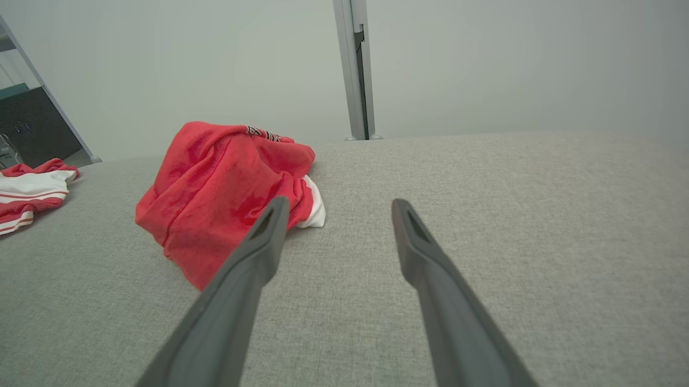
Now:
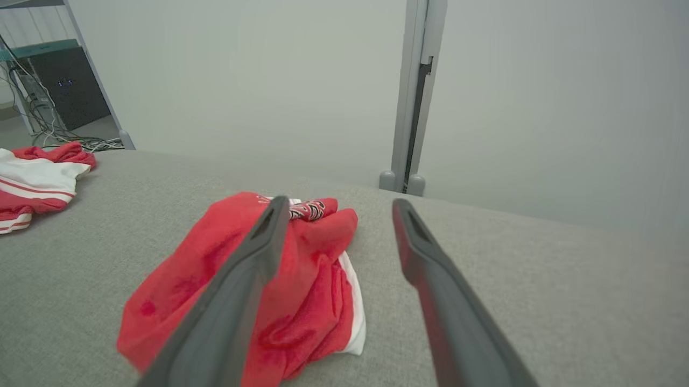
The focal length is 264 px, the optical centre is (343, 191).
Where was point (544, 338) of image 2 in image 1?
[460, 192]
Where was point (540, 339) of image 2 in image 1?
[457, 193]
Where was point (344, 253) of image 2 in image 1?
[306, 176]
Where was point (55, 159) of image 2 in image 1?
[41, 172]
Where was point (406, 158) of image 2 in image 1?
[363, 122]
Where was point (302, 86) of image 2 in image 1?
[255, 74]
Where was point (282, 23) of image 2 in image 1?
[225, 20]
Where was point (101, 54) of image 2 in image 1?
[58, 85]
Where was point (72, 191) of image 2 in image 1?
[65, 190]
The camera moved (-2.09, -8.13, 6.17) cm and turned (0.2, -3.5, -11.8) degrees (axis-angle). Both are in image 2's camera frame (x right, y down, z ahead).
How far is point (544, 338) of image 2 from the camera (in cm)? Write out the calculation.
Match in image 1: (460, 192)
Lens distortion: too large to triangulate
Estimated depth ≈ 18.5 cm
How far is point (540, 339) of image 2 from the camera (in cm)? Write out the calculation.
Match in image 1: (457, 193)
Lens distortion: too large to triangulate
Estimated depth ≈ 18.5 cm
